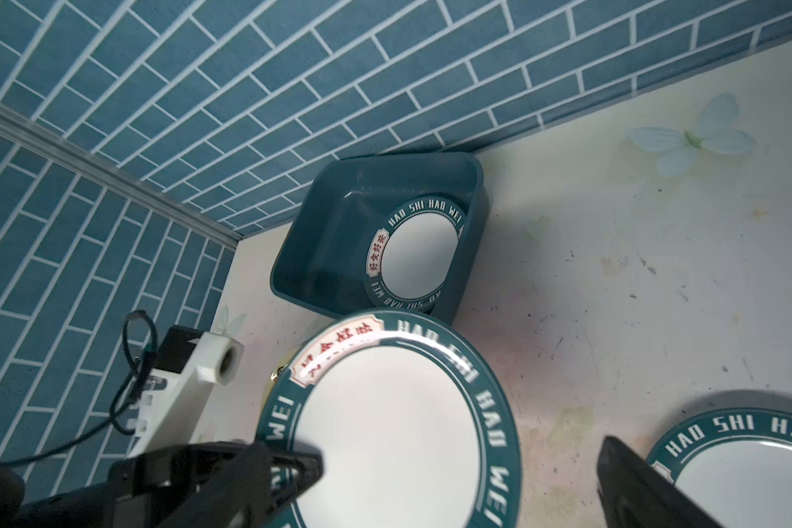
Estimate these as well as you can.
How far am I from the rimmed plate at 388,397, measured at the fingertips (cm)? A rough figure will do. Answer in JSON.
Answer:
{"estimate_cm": 15}
